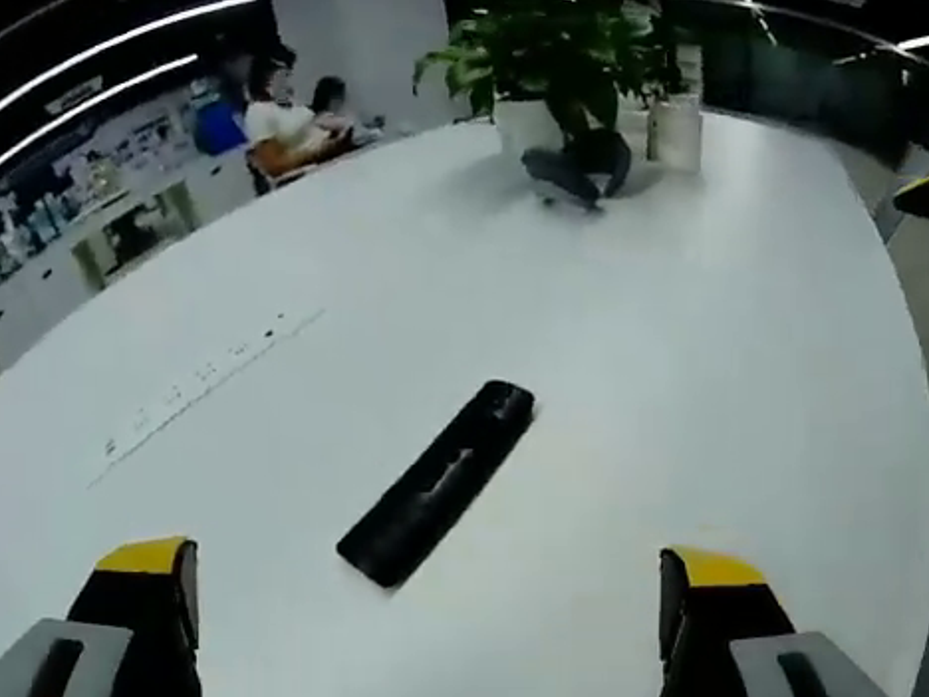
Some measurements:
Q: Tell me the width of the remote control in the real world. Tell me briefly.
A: I'd say 3.9 centimetres.
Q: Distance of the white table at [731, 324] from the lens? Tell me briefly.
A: That's 29.1 centimetres.
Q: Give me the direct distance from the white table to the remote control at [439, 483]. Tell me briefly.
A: Just about 27.3 centimetres.
